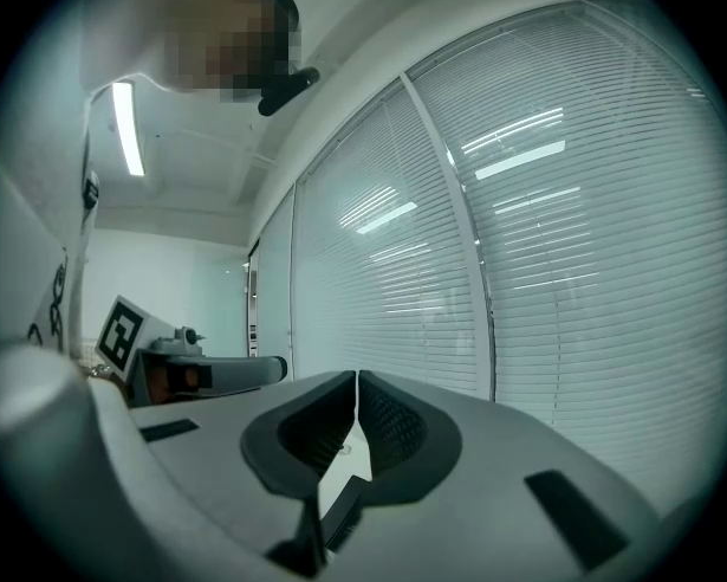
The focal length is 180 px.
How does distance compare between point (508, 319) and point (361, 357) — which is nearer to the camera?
point (508, 319)

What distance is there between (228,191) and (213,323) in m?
2.17

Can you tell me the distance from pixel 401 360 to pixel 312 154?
1.38m

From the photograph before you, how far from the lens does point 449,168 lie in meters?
0.40

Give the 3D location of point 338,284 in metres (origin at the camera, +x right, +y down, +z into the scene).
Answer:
(-0.111, -0.029, 0.789)

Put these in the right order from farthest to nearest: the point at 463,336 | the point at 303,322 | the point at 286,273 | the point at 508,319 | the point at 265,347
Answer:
1. the point at 265,347
2. the point at 286,273
3. the point at 303,322
4. the point at 463,336
5. the point at 508,319

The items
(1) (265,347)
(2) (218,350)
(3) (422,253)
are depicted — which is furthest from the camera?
(2) (218,350)

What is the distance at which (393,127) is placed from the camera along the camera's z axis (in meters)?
0.59

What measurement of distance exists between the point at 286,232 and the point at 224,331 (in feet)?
7.07

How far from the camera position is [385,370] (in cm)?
58.1

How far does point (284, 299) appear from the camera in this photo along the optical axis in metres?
1.23

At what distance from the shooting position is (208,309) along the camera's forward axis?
2.18 meters

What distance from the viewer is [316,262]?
943mm

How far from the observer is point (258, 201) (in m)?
2.46

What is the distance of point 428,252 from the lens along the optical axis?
19.32 inches

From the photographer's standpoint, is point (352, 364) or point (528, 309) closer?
point (528, 309)

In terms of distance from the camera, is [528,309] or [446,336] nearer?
[528,309]

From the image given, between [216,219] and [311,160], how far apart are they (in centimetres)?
255.8

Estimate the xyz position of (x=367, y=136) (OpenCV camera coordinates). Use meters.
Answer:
(0.017, -0.753, 0.708)

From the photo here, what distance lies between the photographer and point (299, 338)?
1.04m

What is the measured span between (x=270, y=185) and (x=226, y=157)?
99.5 cm

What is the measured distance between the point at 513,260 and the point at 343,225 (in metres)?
0.68

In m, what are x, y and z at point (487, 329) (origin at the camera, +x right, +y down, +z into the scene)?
(0.266, 0.084, 0.335)
